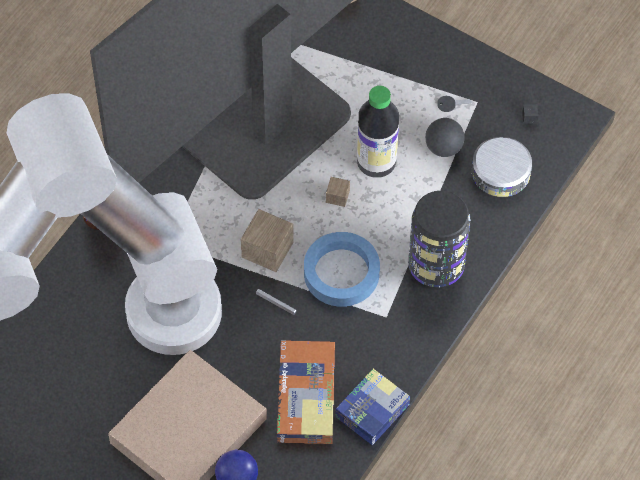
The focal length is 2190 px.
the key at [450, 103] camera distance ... 10.5 feet
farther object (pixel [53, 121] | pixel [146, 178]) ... Pixel [146, 178]
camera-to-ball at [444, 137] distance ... 10.2 feet
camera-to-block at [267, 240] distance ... 10.0 feet
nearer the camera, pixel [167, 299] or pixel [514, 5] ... Pixel [167, 299]
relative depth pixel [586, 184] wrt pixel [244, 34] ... 3.6 feet
